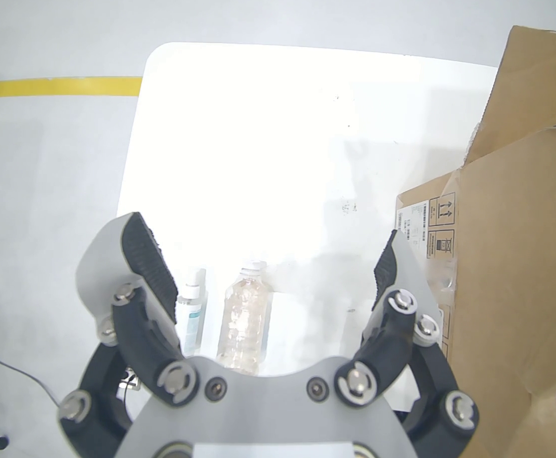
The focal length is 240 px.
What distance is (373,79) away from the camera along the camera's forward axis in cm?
40.8

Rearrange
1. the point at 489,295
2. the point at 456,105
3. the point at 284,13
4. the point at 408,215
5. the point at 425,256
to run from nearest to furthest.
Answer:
the point at 489,295, the point at 425,256, the point at 408,215, the point at 456,105, the point at 284,13

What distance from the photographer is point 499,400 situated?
0.550ft

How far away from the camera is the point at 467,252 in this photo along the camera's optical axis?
0.718ft

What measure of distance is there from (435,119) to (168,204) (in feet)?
1.587

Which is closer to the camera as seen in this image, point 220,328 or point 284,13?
point 220,328

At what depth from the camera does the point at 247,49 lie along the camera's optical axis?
0.425 meters

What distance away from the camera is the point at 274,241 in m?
0.405

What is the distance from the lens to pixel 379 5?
102.4cm

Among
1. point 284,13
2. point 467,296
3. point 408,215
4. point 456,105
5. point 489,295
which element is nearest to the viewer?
point 489,295

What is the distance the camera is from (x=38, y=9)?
112.1 cm

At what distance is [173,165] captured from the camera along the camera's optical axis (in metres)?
0.422

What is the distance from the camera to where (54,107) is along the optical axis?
3.609 ft

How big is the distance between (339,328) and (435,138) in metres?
0.354

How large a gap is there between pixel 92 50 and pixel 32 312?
1.344 meters

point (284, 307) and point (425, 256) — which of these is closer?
point (425, 256)

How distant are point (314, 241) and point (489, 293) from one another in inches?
9.46

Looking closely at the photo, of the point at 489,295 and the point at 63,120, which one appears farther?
the point at 63,120

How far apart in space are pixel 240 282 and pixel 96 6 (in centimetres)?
171.9

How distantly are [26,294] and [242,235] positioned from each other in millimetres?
1380

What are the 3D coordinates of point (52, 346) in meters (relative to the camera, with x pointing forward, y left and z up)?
(1.052, 1.067, -0.559)

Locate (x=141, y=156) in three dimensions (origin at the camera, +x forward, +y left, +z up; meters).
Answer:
(0.426, 0.252, 0.134)

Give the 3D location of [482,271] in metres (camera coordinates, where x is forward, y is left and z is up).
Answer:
(0.197, -0.170, -0.036)
